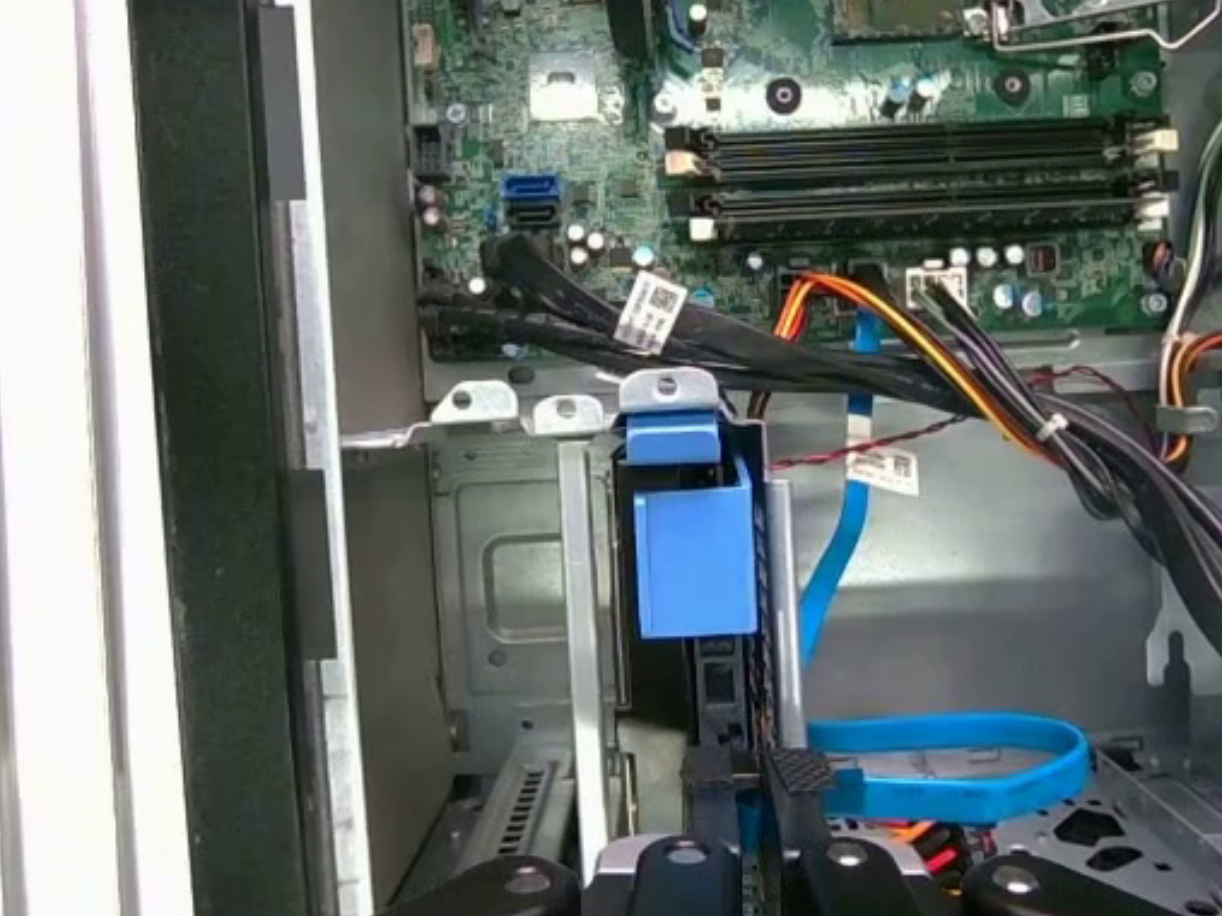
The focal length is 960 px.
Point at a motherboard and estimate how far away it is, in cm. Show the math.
Pixel: (712, 63)
Endpoints: (410, 83), (1160, 83)
Span in the image = 1160 - 410 = 750 px
Physical span ≈ 24.5 cm
Distance from the camera = focal length × physical span / span in the image = 960 × 24.5 / 750 = 31.4 cm
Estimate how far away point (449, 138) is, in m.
0.305
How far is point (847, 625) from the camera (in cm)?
33.4
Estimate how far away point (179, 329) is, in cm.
15.1
